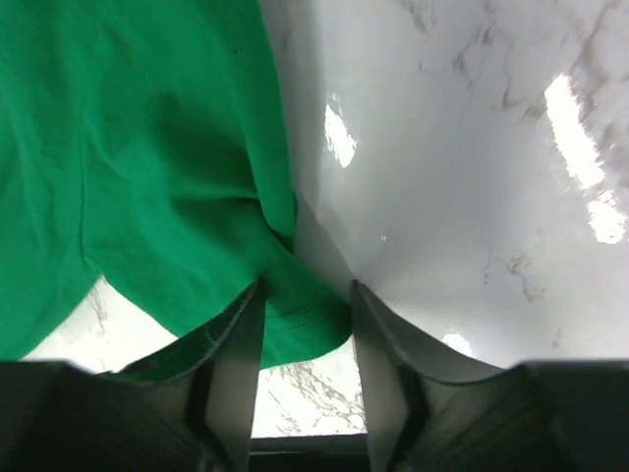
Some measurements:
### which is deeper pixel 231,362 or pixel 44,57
pixel 44,57

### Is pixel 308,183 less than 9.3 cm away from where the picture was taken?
no

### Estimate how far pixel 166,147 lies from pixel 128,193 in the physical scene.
3.8 cm

